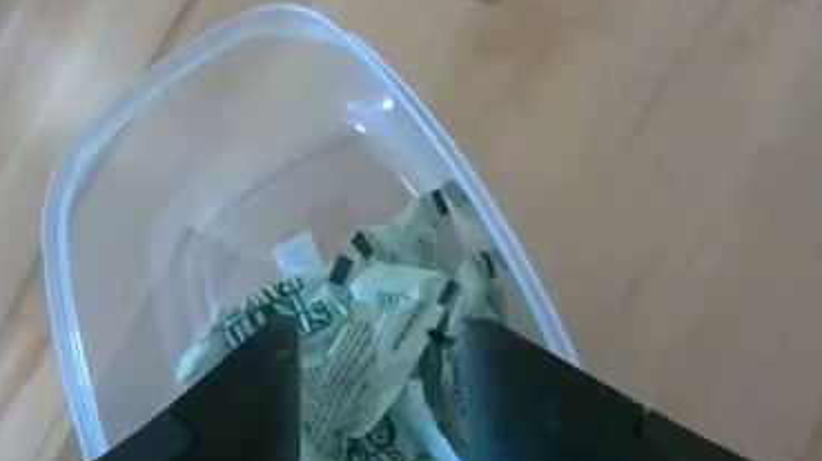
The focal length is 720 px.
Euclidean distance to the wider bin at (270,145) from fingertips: 11.3 centimeters
